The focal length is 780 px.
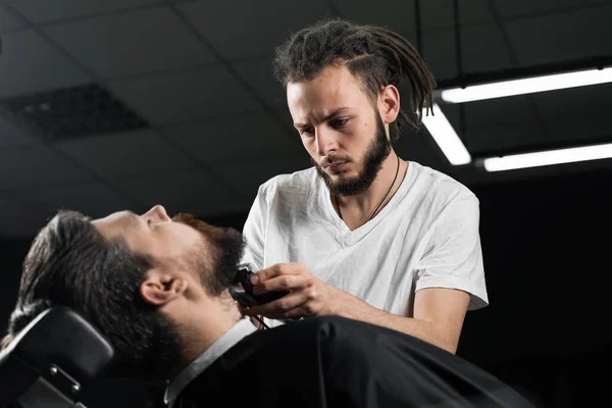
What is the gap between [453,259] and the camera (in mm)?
1865

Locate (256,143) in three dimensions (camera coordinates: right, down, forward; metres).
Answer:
(-0.33, -0.41, 5.27)

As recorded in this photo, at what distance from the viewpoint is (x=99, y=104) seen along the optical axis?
4934mm

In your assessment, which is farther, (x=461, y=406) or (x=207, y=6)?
(x=207, y=6)

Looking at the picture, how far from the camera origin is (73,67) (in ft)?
15.3

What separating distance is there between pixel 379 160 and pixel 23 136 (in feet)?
12.3

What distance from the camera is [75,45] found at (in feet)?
14.8

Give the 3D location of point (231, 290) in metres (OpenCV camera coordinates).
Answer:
(-0.14, 0.17, 1.51)

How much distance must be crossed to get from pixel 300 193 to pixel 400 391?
41.7 inches

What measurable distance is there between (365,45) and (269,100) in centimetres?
276

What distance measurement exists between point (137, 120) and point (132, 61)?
0.54 m

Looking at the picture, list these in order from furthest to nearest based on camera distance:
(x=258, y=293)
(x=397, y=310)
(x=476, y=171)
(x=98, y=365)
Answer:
(x=476, y=171) → (x=397, y=310) → (x=258, y=293) → (x=98, y=365)

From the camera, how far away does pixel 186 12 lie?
4266mm

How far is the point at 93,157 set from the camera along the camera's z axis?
5383 millimetres

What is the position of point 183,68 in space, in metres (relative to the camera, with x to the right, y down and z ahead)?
(-0.72, -0.80, 4.60)

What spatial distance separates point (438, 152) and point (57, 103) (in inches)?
98.5

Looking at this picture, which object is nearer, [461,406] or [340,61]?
[461,406]

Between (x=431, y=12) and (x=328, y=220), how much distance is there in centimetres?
236

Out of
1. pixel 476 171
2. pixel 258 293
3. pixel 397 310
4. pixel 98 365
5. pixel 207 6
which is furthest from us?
pixel 476 171

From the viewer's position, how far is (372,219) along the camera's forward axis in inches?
80.3

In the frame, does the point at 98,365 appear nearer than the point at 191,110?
Yes

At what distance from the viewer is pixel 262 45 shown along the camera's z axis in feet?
14.6

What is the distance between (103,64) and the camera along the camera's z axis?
462cm
